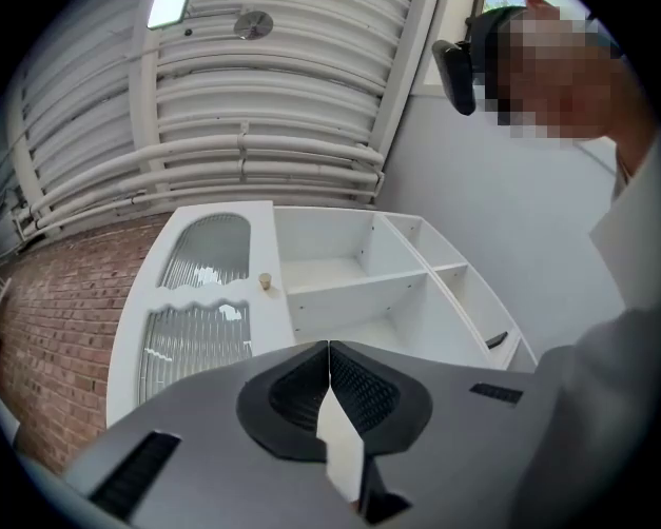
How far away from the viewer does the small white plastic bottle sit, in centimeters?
No small white plastic bottle in this image
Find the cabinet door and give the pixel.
(195, 332)
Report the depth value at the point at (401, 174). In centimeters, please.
113.5cm
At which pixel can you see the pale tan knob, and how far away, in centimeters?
(266, 280), 23.3cm
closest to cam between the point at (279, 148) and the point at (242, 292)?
The point at (242, 292)
